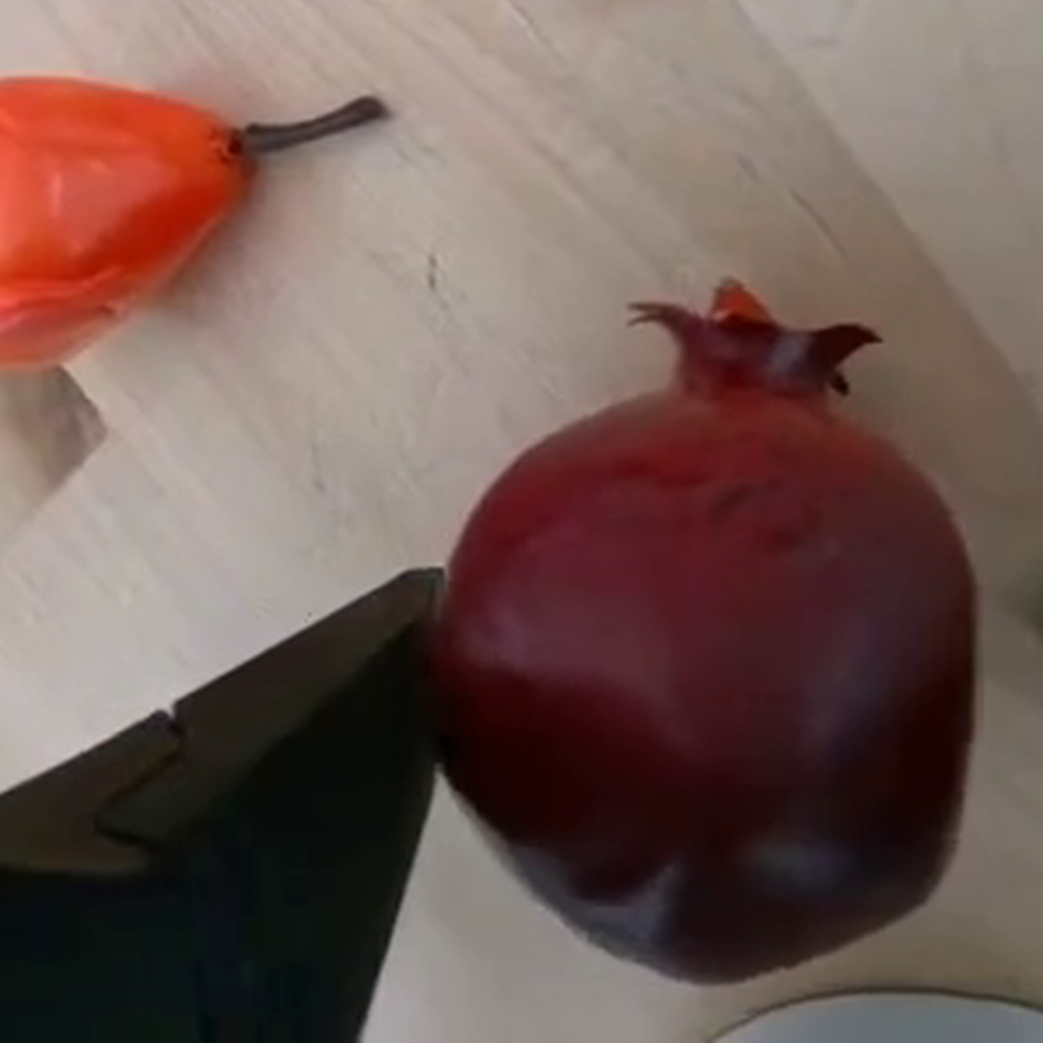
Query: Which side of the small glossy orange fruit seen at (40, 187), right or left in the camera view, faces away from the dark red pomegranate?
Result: left
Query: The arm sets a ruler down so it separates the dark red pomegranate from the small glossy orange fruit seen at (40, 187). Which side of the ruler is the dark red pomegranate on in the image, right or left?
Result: right
